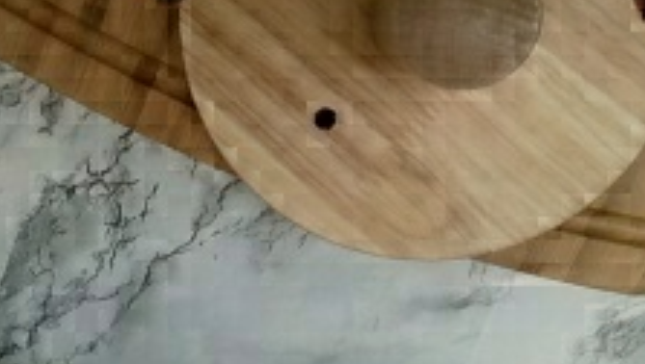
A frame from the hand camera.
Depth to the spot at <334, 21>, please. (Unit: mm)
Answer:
241 mm
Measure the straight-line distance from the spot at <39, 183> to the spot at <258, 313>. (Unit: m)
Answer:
0.090 m
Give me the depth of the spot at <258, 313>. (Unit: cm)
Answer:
31.6 cm
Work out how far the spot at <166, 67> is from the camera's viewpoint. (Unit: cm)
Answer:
28.2 cm
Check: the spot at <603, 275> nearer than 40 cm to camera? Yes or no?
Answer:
yes
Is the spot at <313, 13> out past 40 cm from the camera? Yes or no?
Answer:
no
